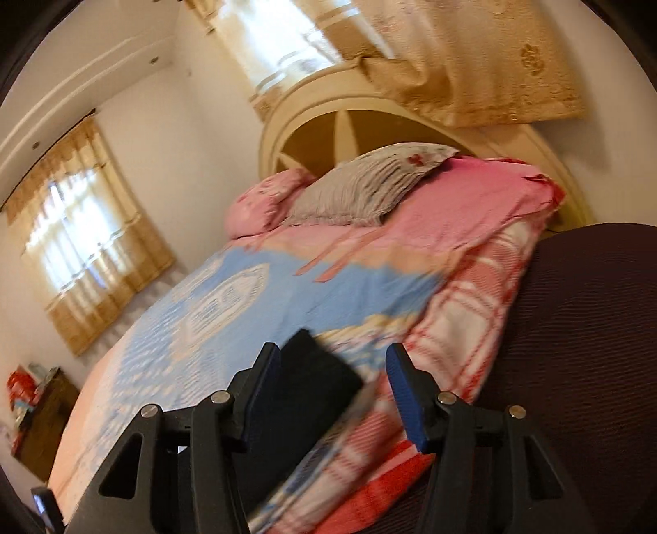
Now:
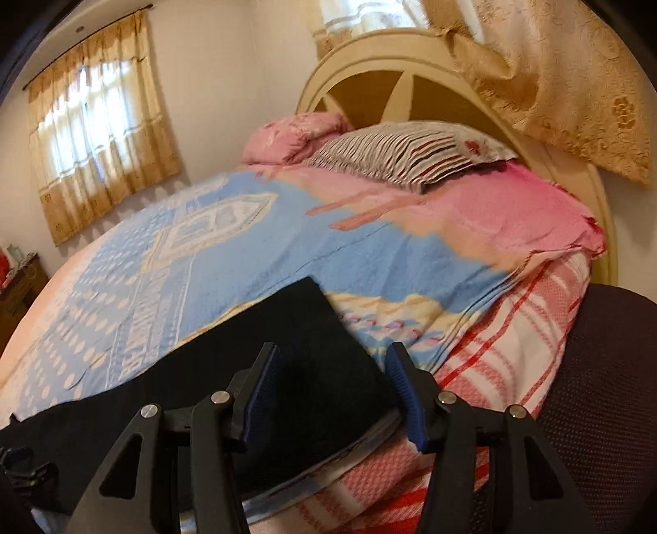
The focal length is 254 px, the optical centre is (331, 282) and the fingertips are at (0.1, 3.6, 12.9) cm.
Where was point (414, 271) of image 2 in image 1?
[372, 297]
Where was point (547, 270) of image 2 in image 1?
[475, 256]
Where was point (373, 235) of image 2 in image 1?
[345, 278]
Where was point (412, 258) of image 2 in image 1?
[371, 288]
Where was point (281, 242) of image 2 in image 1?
[282, 305]
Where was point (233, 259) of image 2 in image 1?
[249, 331]
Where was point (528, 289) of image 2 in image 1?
[458, 279]
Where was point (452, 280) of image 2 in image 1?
[397, 294]
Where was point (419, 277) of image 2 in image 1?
[375, 300]
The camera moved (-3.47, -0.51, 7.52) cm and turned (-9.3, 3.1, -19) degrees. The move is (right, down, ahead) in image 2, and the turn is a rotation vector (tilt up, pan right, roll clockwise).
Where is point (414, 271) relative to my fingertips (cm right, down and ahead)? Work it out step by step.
In image 1: (372, 297)
Lens distortion: small
Corrected for the turn = (372, 297) rotated by (9.3, -3.1, 19) degrees = (358, 267)
Shift in x = 358 - 414 = -56 px
Pixels from centre = 358 - 331 = 27 px
Depth = (focal length * move right - pixels from centre * move ahead) / shift = (254 * (-3.47) - 27 * 7.52) / (-56) = (-881.38 - 203.04) / (-56) = -1084.42 / (-56) = 19.4 cm
Right of the camera ~ 6.6 cm
Down from the camera ~ -0.9 cm
Offset = (right, down, depth) - fingertips = (6.6, -0.9, 19.4) - (0.1, 3.6, 12.9) = (6.5, -4.5, 6.5) cm
Would closing now pinch that exact spot? no
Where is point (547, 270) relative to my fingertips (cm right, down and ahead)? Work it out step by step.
In image 1: (475, 256)
Lens distortion: too large to triangulate
Depth by eye ~ 15.0 cm
Right of the camera ~ 17.6 cm
Down from the camera ~ -1.0 cm
Offset = (right, down, depth) - fingertips = (17.6, -1.0, 15.0) - (0.1, 3.6, 12.9) = (17.5, -4.6, 2.1) cm
Would closing now pinch that exact spot? no
